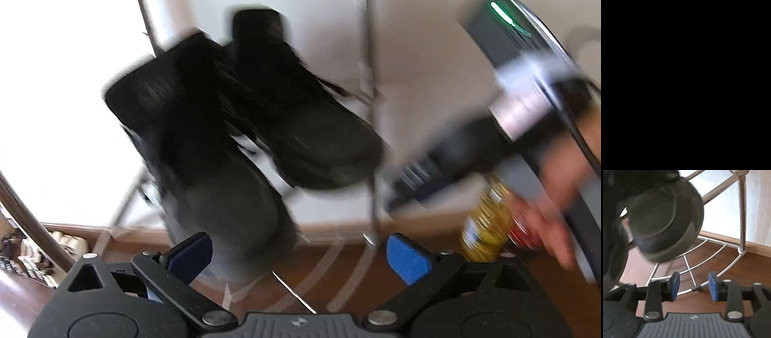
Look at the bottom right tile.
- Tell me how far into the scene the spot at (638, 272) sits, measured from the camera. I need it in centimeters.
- About 79.3 cm
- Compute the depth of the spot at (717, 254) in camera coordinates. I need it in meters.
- About 0.676 m
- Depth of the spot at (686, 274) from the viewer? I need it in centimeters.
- About 68.9 cm
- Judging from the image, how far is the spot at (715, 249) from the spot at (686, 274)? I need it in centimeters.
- About 19.0 cm
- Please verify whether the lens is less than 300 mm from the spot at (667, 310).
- No
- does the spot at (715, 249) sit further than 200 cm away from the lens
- No
